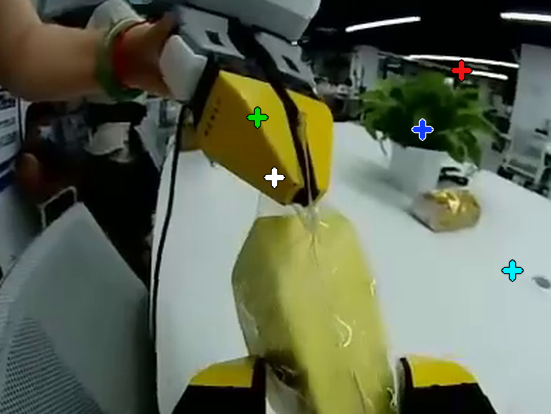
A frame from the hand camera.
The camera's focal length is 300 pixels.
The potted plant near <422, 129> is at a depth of 64.5 centimeters.
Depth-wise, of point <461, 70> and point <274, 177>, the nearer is point <274, 177>.
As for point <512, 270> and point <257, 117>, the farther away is point <512, 270>.
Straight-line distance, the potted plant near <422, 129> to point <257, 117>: 68.5 centimeters.
